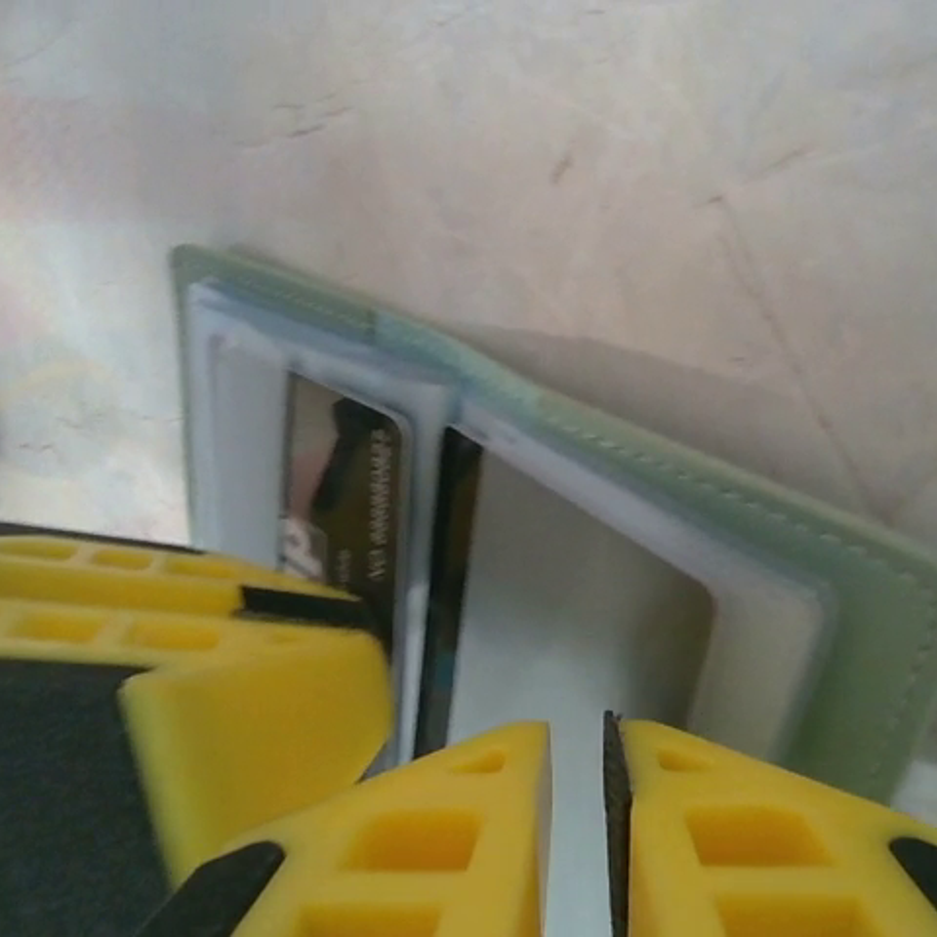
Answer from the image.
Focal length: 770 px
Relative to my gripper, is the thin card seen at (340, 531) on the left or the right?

The lateral correction needed for the thin card seen at (340, 531) is to the left.

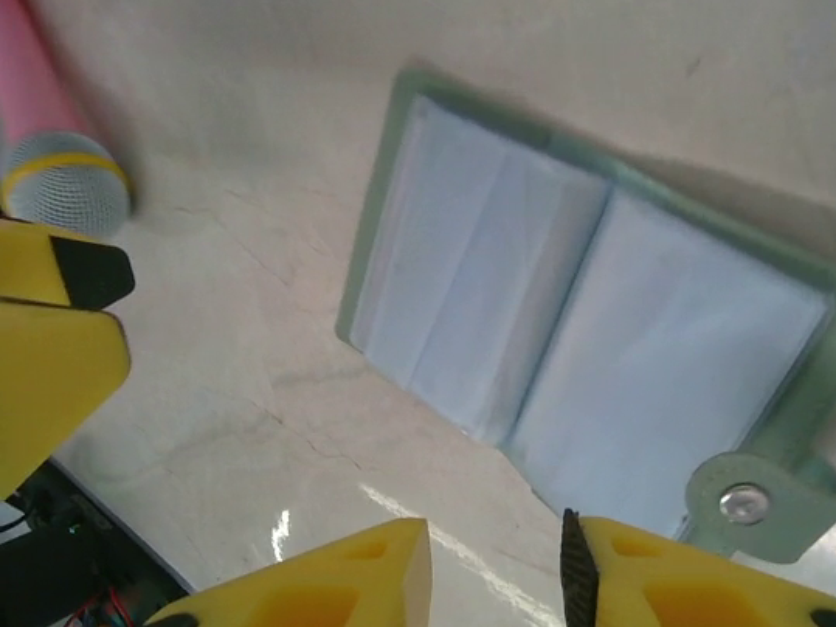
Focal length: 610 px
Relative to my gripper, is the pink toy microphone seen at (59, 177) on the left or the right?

The lateral correction needed for the pink toy microphone seen at (59, 177) is to the left.

